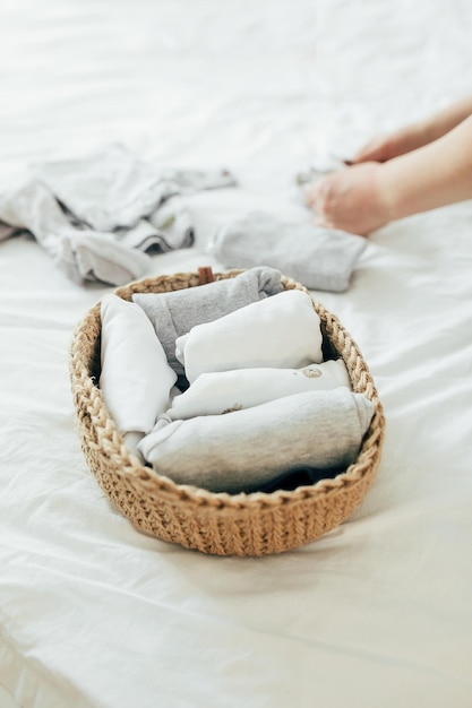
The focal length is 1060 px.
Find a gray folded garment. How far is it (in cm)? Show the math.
Position in the image: (260, 440)
Edges: (147, 460), (369, 422)
Apparent size = √((369 - 147)² + (460 - 422)²) = 225 px
True size ≈ 17.6 cm
Distance from the camera = focal length × true size / apparent size = 1060 × 17.6 / 225 = 82.9 cm
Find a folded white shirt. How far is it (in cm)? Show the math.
Position in the image: (252, 388)
Edges: (169, 408), (345, 370)
Apparent size = √((345 - 169)² + (408 - 370)²) = 180 px
True size ≈ 15.3 cm
Distance from the camera = focal length × true size / apparent size = 1060 × 15.3 / 180 = 90.1 cm
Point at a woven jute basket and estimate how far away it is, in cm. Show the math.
Position in the image: (198, 503)
Edges: (76, 406), (359, 503)
Apparent size = √((359 - 76)² + (503 - 406)²) = 299 px
True size ≈ 23.3 cm
Distance from the camera = focal length × true size / apparent size = 1060 × 23.3 / 299 = 82.6 cm
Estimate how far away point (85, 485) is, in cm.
92.0
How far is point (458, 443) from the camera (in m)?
0.946
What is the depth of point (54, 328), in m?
1.115
